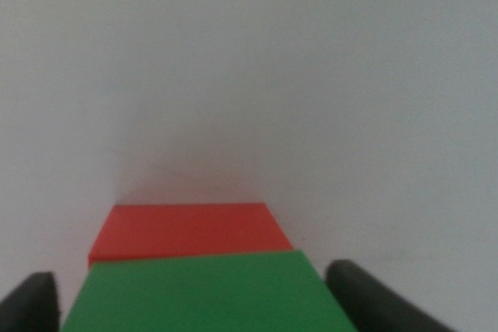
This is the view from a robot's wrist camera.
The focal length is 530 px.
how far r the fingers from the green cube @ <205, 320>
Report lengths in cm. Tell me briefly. Straight-line range from the fingertips to the green cube @ <205, 320>: 2.8cm.
